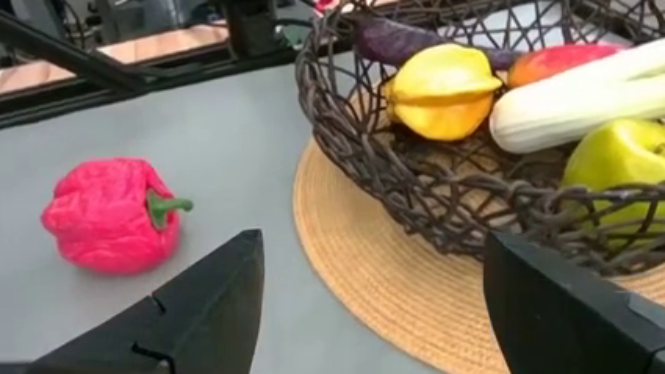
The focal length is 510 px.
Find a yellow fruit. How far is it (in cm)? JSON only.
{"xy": [442, 93], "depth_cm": 36.4}
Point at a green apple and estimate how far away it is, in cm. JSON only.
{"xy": [629, 158], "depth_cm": 26.9}
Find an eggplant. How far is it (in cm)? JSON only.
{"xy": [387, 41], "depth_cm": 38.2}
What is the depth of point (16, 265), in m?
0.358
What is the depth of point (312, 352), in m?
0.283
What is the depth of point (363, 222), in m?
0.352
